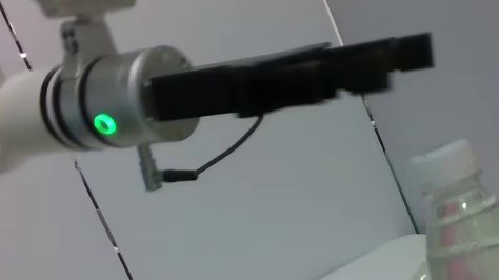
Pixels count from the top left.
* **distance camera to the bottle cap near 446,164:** 12.6 inches
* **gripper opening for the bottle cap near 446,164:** 0.8 inches
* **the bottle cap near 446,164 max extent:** 1.1 inches
